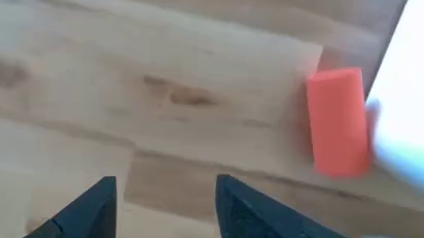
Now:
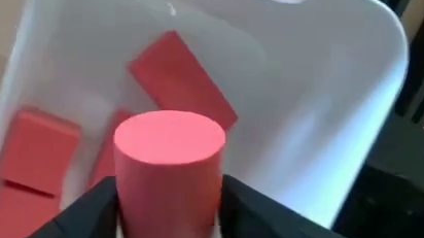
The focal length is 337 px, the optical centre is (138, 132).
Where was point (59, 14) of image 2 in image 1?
out of view
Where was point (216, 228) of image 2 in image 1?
on the gripper
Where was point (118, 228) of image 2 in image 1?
moved
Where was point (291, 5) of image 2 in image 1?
out of view
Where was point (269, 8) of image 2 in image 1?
out of view
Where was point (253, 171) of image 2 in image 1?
out of view
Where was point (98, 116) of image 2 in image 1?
out of view
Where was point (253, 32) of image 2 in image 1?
out of view
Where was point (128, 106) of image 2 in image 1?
out of view
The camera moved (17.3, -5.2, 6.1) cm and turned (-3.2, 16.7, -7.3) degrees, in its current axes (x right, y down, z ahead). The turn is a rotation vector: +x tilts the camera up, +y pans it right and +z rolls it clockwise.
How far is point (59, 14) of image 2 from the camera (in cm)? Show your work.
Same point in image 1: out of view, so can't triangulate
Estimated depth: about 17.4 cm
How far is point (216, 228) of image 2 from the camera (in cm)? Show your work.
Same point in image 1: it moves with the camera, so can't triangulate
Estimated depth: about 9.6 cm
